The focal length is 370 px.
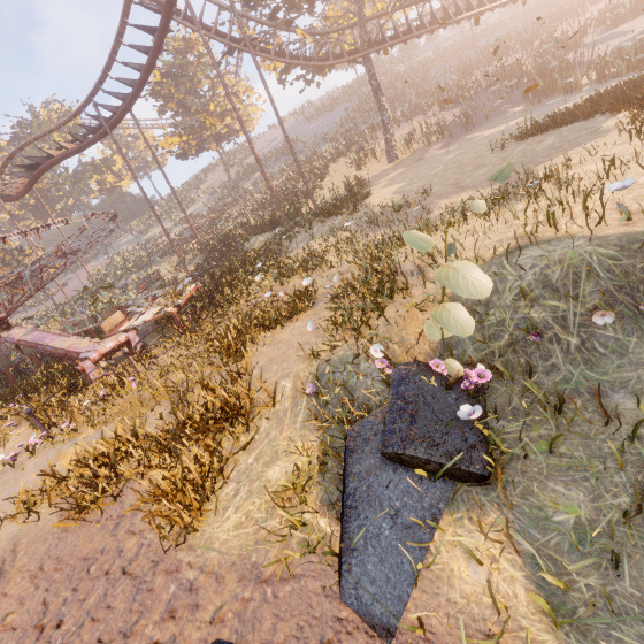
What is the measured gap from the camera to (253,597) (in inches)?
117

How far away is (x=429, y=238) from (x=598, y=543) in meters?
2.43

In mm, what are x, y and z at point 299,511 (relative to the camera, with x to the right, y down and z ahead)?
(-218, 1811, 3553)

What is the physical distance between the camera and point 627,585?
7.10ft

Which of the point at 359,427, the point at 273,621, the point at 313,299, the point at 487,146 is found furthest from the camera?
the point at 487,146

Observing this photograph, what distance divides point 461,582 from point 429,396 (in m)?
1.48

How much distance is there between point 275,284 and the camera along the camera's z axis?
10520mm

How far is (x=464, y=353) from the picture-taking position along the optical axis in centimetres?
442

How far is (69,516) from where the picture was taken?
4.65m

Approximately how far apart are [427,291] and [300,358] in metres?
2.21

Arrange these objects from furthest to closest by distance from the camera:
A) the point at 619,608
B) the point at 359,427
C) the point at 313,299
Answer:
the point at 313,299, the point at 359,427, the point at 619,608

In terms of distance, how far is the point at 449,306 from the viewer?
324 centimetres

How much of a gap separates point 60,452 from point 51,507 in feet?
5.24

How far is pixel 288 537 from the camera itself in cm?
334

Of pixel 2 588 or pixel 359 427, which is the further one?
pixel 2 588

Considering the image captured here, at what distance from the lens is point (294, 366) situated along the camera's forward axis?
559 centimetres

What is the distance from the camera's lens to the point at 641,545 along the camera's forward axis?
2.30 m

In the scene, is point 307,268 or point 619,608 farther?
point 307,268

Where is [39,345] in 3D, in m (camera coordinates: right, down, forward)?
(-8.52, 0.71, 10.87)

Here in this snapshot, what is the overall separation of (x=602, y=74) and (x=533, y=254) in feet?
67.9

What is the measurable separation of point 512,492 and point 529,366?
4.51ft

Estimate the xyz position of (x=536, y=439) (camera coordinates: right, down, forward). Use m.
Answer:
(1.84, 1.01, 3.23)

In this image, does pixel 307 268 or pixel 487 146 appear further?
pixel 487 146
